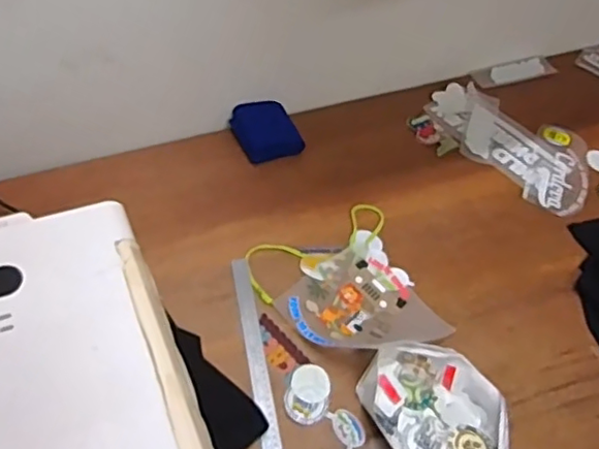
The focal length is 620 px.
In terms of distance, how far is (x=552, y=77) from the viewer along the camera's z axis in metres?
1.418

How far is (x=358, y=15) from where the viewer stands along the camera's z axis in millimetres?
1171

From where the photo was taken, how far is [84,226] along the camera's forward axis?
0.764 metres

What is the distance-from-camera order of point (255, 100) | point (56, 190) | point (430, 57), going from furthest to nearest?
point (430, 57) > point (255, 100) > point (56, 190)

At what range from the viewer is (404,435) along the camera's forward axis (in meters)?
0.851

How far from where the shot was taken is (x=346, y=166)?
115.4 cm

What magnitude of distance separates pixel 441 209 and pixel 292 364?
0.423 m

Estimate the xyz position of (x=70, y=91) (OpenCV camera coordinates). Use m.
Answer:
(-0.385, -0.224, 1.002)

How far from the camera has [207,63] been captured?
1096mm

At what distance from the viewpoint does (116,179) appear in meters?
1.063

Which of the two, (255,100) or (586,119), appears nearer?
(255,100)

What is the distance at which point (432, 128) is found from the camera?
1.240m

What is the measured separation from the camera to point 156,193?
1.060 meters

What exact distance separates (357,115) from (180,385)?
743 millimetres

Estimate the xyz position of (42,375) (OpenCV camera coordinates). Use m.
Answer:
(-0.277, 0.163, 0.653)

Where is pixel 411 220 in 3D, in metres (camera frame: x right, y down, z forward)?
(0.192, -0.009, 1.112)

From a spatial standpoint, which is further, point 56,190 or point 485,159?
point 485,159

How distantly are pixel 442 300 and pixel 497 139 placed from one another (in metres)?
0.413

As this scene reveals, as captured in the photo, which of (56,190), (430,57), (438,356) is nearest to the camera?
(438,356)

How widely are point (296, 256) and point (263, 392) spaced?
0.774 feet

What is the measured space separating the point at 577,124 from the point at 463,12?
1.084 ft

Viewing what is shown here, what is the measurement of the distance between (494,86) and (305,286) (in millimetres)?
692

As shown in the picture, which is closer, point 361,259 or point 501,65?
point 361,259
